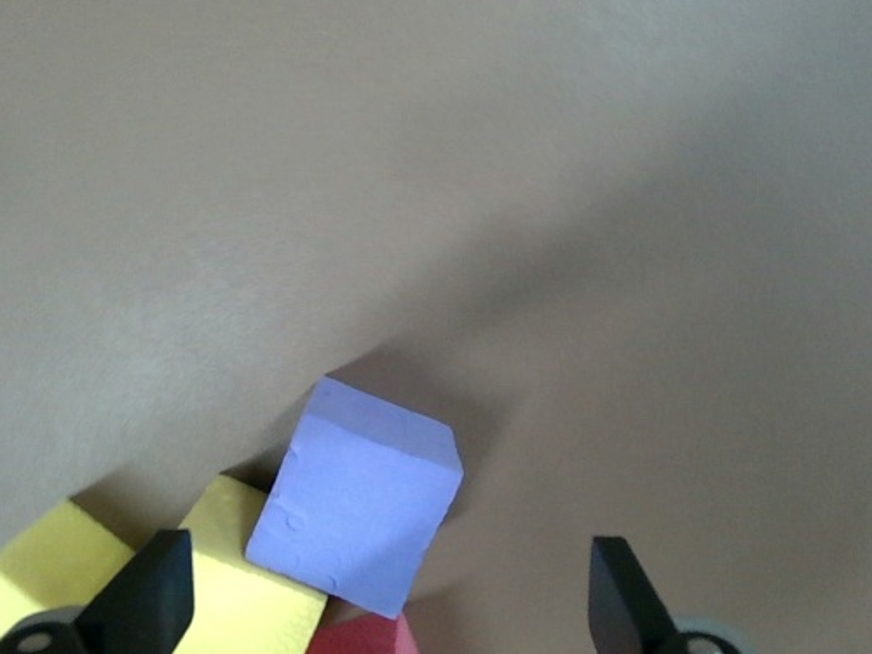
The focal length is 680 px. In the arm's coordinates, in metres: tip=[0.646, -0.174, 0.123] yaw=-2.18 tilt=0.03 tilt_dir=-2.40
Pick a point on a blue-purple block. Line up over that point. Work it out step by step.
Blue-purple block: at (368, 478)
Going straight down, the gripper lands at: (398, 476)
Error right in the picture ≈ -0.010 m
Error up in the picture ≈ -0.001 m
Picture right, in the arm's axes = (cos(yaw), sin(yaw)) = (cos(-2.18), sin(-2.18)) = (-0.572, -0.820)
Picture up, in the arm's axes = (-sin(yaw), cos(yaw)) = (0.820, -0.572)
Move = error right · picture right + error up · picture up = -0.010 · (-0.572, -0.820) + (-0.001) · (0.820, -0.572) = (0.005, 0.009) m
New position = tip + move = (0.646, -0.174) + (0.005, 0.009) = (0.651, -0.165) m
Distance to move = √(0.005² + 0.009²) = 0.010 m
Lined up already (within 0.02 m)? 0.010 < 0.02, so yes
